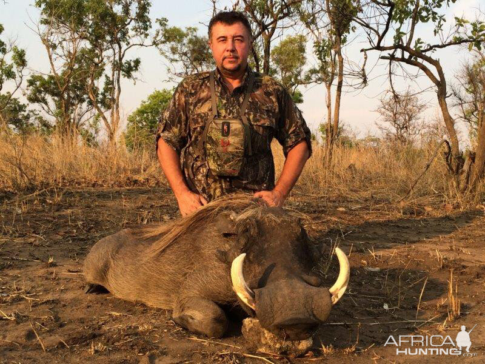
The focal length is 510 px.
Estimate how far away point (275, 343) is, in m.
2.408
